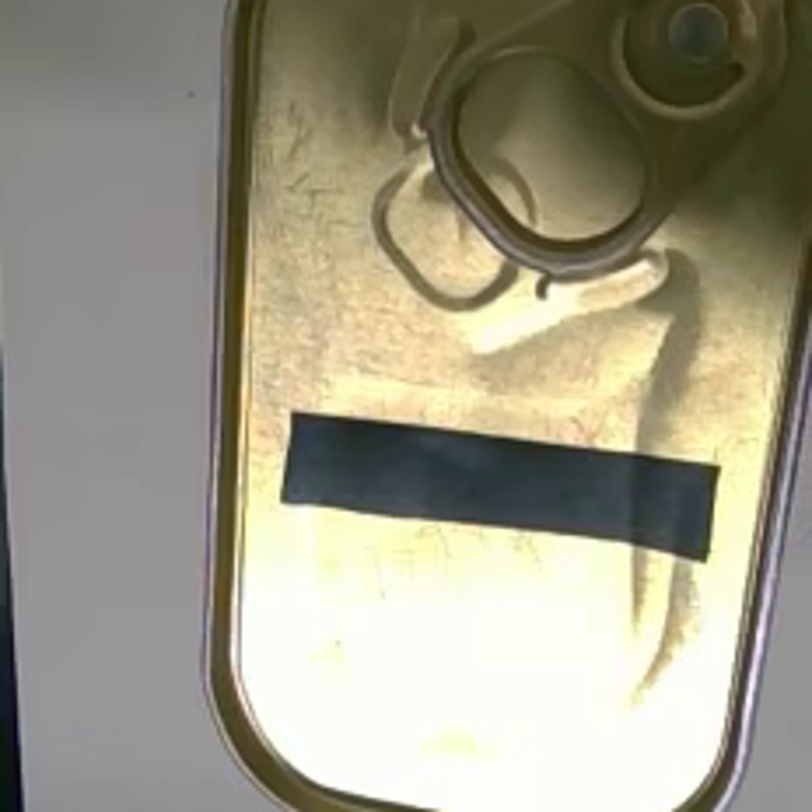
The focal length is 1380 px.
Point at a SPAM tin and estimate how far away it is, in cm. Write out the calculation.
Location: (481, 694)
Opposite edges: (217, 341), (807, 383)
Size in the image = √((807 − 217)² + (383 − 341)²) = 591 px
True size ≈ 5.7 cm
Distance = focal length × true size / size in the image = 1380 × 5.7 / 591 = 13.3 cm
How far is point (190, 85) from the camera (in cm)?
17.9
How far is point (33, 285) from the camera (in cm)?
19.1
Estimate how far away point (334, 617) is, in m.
0.143
